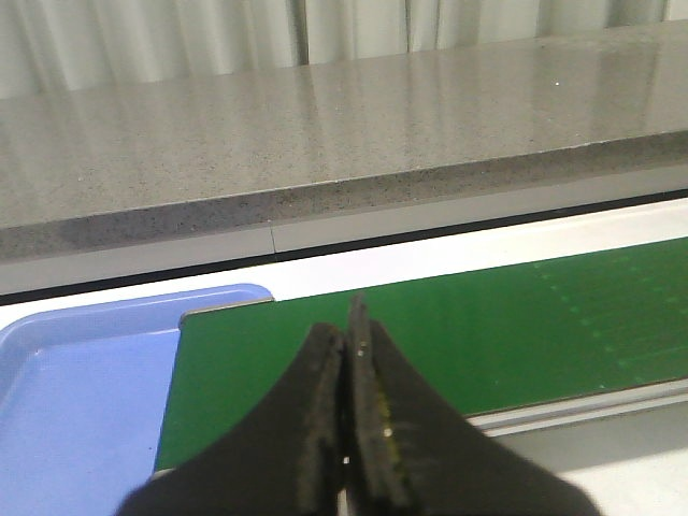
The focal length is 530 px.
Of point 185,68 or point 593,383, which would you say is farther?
point 185,68

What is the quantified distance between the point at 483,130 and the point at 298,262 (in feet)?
0.97

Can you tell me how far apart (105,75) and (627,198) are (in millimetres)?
1024

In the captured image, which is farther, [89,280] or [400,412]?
[89,280]

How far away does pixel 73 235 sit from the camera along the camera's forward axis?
0.58m

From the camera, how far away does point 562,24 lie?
48.16 inches

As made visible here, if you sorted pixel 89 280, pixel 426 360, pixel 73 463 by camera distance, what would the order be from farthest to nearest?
pixel 89 280 > pixel 73 463 > pixel 426 360

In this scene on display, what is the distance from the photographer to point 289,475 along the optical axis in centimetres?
6.4

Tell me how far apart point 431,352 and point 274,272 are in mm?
279

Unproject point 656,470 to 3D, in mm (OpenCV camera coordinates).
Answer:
(208, 158, 354)

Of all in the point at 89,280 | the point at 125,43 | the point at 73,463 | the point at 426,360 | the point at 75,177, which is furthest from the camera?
the point at 125,43

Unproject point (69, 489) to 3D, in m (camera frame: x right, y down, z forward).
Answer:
(-0.198, 0.183, 0.381)

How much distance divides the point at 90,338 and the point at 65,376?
1.94 inches

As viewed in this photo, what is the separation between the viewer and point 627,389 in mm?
331

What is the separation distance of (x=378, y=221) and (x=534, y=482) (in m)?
0.57

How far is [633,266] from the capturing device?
43.0 cm

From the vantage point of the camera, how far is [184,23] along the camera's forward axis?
43.16 inches

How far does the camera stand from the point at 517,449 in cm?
37.8

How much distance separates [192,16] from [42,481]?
3.097 feet

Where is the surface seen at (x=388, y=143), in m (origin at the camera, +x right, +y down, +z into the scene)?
(0.057, -0.118, 0.684)

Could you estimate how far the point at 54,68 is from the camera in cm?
110.7

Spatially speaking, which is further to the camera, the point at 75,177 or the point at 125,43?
the point at 125,43

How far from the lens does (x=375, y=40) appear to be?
3.791 feet
